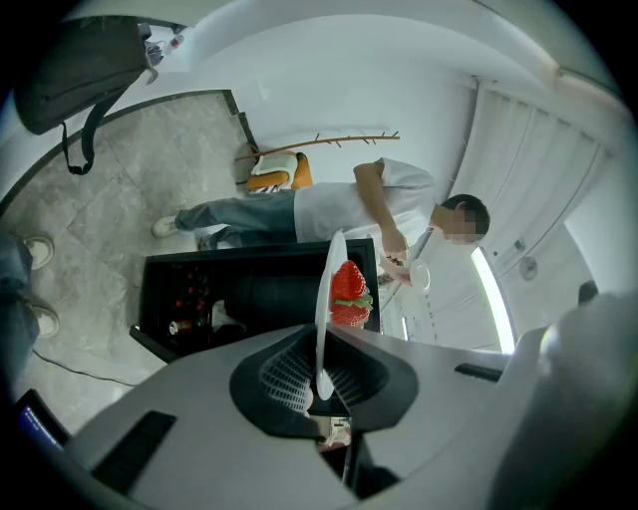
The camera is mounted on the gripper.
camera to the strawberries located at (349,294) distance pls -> 0.4 feet
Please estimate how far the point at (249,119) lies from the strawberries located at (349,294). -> 6.7 feet
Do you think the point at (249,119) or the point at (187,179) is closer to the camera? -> the point at (187,179)
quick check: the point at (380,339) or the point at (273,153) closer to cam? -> the point at (380,339)
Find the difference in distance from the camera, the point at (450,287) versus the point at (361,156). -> 1.8 feet
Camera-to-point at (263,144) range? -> 4.9 feet
